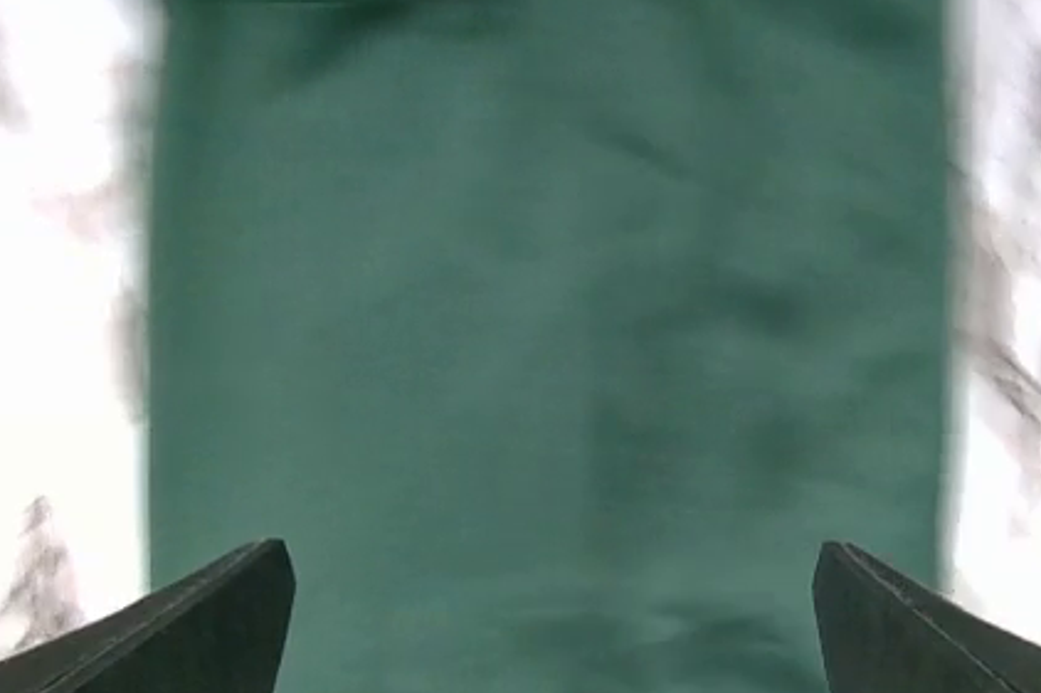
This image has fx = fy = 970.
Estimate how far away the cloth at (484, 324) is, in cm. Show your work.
Real span: about 24.4 cm
Opposite edges: (151, 324), (946, 324)
Apparent span = 946 - 151 = 795 px
Distance from the camera = focal length * real span / apparent span = 970 * 24.4 / 795 = 29.8 cm
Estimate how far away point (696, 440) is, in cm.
27.6
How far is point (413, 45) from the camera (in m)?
0.287
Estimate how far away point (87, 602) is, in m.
0.330
